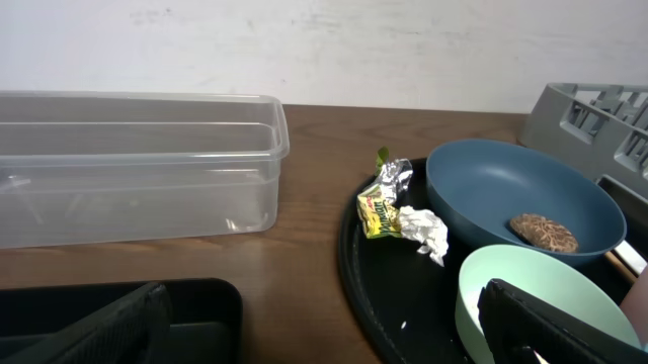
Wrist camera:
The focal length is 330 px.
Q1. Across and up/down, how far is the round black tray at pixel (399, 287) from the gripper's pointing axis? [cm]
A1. To center the round black tray at pixel (399, 287) on the tool axis, the gripper moves 6.5 cm right and 14.0 cm down.

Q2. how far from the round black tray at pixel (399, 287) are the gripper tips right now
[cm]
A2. Distance from the claw tips to the round black tray at pixel (399, 287) is estimated at 21.5 cm.

